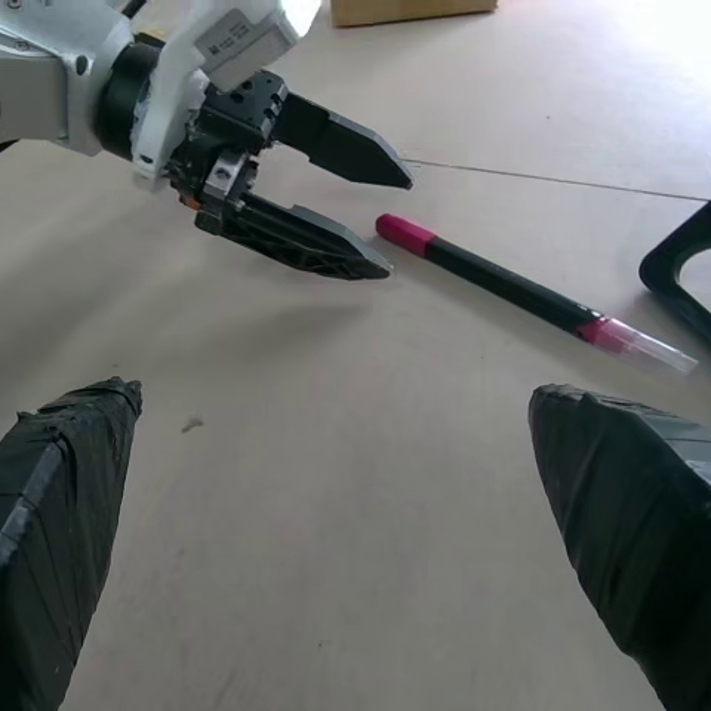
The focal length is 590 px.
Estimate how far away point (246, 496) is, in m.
0.199
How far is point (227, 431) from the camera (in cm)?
21.9
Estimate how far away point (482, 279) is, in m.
0.252
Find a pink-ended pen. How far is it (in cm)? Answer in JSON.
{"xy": [609, 334], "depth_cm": 22.2}
